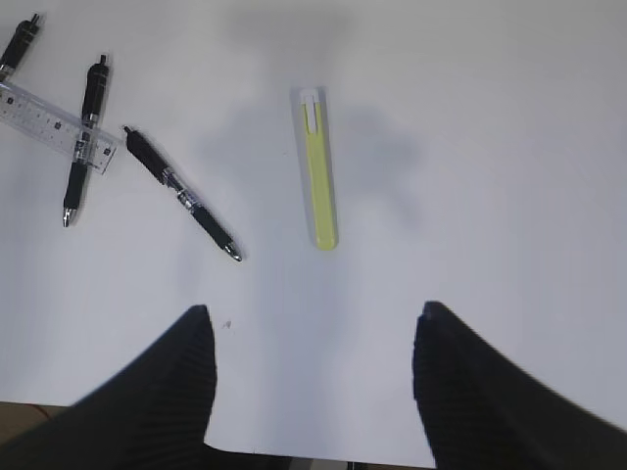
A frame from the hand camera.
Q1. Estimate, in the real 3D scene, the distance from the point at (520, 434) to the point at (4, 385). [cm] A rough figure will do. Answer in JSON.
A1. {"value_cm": 46}

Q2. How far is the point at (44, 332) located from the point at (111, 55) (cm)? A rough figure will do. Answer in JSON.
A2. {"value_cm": 24}

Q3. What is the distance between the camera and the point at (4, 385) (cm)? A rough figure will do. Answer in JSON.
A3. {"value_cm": 41}

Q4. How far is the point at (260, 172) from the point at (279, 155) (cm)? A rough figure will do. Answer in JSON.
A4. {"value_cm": 2}

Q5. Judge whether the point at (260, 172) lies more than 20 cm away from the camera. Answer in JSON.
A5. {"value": true}

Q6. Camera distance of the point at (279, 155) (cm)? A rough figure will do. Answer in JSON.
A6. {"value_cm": 39}

